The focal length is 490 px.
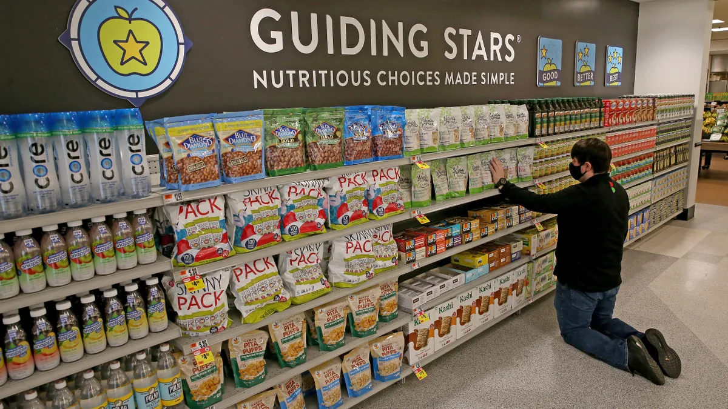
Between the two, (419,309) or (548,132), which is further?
(548,132)

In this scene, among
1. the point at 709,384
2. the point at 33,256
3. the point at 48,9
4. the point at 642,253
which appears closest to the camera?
the point at 33,256

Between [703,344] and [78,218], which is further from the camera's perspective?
[703,344]

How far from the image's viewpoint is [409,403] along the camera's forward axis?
127 inches

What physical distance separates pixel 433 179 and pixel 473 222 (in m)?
0.56

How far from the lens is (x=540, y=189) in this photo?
437cm

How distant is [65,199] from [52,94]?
2.23ft

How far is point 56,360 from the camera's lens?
1.93 metres

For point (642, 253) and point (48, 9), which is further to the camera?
point (642, 253)

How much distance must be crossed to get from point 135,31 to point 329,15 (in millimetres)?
1323

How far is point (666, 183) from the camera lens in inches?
269

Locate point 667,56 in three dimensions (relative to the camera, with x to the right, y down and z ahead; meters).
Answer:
(4.38, -2.15, 7.07)

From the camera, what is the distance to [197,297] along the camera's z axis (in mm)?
2316

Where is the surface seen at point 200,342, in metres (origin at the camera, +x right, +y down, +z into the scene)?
(-0.77, 0.65, 2.30)

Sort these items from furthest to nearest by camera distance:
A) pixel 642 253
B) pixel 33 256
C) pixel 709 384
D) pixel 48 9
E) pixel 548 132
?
pixel 642 253 → pixel 548 132 → pixel 709 384 → pixel 48 9 → pixel 33 256

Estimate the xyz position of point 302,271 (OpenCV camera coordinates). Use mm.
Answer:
(-343, 375, 2727)

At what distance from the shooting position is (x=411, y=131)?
3203 mm

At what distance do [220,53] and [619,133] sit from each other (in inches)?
177

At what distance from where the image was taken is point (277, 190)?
2.60 meters

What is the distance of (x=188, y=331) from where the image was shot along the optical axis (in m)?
2.31

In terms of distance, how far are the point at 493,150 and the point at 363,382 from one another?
2104 mm

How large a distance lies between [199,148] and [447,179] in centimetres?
194

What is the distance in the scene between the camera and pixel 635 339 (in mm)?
3400
